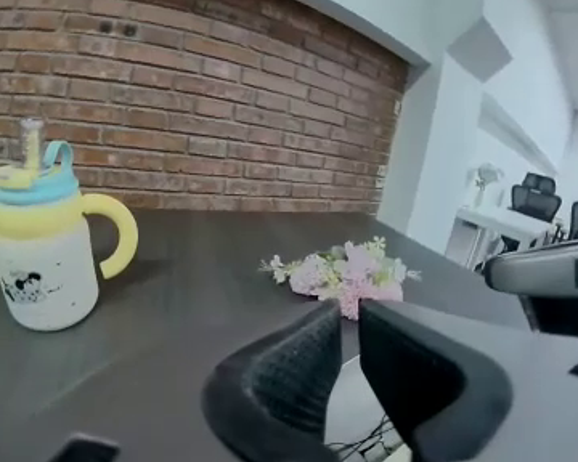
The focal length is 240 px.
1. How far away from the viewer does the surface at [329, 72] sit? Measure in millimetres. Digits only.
739
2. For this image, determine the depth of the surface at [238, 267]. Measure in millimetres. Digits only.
429
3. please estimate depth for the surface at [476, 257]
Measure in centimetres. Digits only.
182.2
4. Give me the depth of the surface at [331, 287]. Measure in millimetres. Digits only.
334
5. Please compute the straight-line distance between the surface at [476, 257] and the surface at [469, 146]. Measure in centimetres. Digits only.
136.8
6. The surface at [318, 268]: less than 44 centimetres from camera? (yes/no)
Yes.
